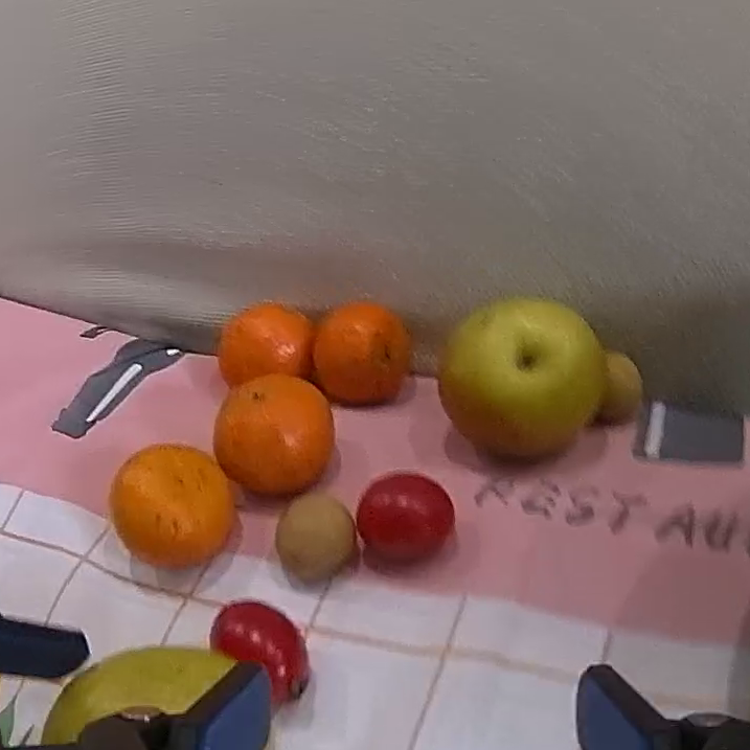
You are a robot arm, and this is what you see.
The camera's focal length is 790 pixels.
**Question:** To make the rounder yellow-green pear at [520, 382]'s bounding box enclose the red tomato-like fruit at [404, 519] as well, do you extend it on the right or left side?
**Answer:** left

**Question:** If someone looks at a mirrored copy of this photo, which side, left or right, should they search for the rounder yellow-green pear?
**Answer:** left

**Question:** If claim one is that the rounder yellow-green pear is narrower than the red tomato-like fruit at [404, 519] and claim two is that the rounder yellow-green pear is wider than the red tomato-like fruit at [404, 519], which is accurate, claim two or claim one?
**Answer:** claim two

